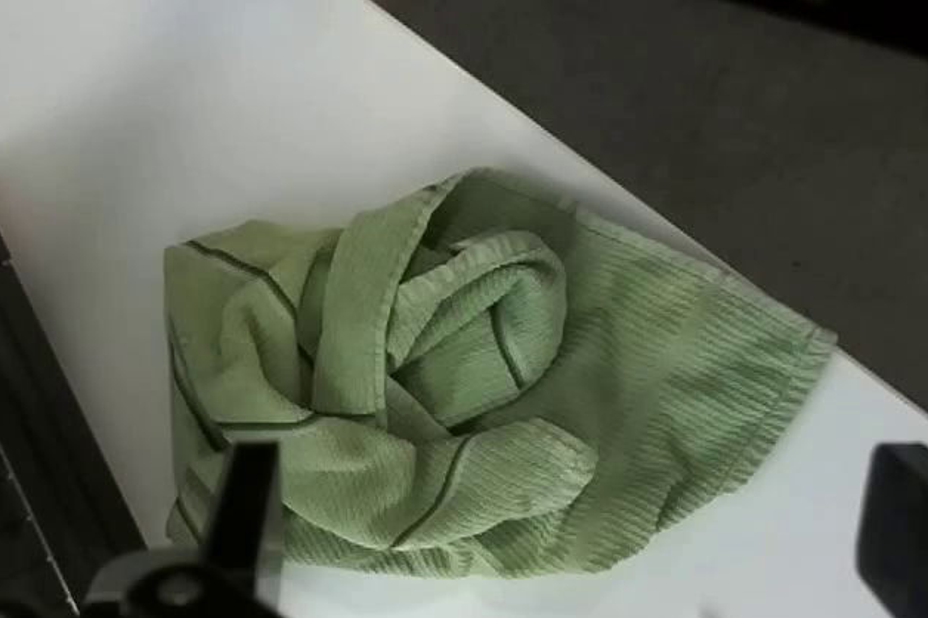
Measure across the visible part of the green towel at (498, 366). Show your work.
Real size ≈ 21.3 cm
Opposite edges: (498, 176), (498, 575)
Size in the image = 575 − 176 = 399 px
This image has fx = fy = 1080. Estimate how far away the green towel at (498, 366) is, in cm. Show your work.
Depth = focal length × real size / size in the image = 1080 × 21.3 / 399 = 57.7 cm
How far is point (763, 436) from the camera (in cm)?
56.6
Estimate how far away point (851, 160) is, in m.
1.243
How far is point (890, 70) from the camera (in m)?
1.223
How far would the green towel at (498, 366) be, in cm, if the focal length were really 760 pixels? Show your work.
Depth = focal length × real size / size in the image = 760 × 21.3 / 399 = 40.6 cm
